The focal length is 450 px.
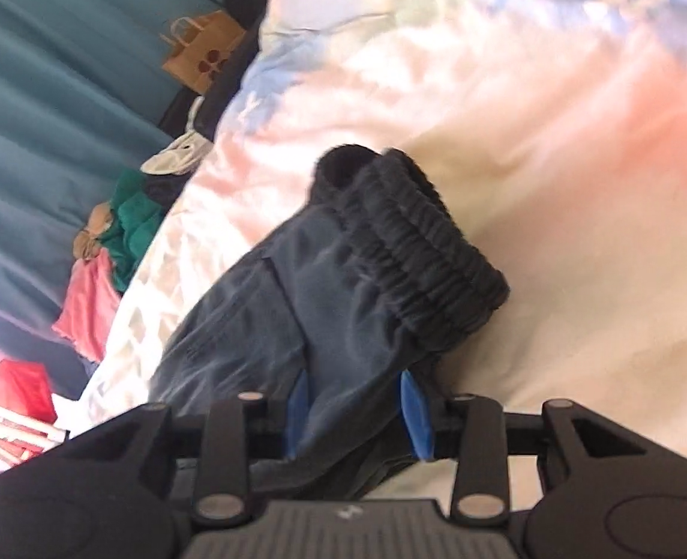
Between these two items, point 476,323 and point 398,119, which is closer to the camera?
point 476,323

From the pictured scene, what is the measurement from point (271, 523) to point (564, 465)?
50 mm

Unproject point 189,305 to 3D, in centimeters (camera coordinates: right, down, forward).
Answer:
(-20.9, 3.6, 58.0)

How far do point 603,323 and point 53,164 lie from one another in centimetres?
184.5

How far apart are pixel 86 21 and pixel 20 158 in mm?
591

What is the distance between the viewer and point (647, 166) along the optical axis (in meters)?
0.20

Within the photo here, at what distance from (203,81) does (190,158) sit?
418 mm

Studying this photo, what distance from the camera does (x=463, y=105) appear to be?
33.2cm

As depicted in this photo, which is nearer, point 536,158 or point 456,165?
point 536,158

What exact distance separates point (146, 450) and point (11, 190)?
1.87m

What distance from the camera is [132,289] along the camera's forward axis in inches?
28.51

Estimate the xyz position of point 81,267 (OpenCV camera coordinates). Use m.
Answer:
(-1.023, -0.043, 1.530)

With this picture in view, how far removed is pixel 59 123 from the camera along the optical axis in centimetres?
139.5

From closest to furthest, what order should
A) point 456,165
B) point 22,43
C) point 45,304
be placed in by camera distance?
point 456,165
point 22,43
point 45,304

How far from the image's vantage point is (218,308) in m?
0.37

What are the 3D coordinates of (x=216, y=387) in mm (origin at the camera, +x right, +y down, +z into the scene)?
(-93, 79, 311)

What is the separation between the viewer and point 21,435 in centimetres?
106.5

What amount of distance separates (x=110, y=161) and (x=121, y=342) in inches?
46.72

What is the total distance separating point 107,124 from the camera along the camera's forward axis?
1.50m

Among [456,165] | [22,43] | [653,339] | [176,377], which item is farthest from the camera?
[22,43]

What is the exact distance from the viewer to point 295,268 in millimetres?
283

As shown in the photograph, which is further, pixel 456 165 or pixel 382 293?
pixel 456 165

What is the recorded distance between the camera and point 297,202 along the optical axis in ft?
1.58
